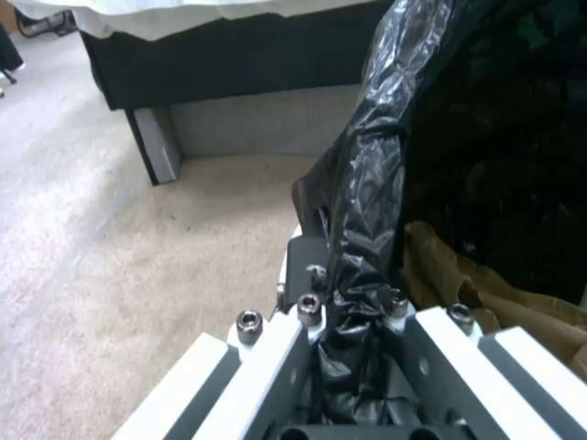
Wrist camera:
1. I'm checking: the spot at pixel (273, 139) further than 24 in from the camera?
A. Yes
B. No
A
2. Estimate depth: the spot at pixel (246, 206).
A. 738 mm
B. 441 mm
A
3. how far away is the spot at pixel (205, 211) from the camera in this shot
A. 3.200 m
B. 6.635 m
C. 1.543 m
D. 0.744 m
D
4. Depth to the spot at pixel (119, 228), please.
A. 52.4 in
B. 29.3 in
B
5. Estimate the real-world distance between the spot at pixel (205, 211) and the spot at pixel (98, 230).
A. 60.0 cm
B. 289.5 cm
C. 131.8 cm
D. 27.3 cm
D
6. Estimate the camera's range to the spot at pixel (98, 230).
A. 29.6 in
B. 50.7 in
A
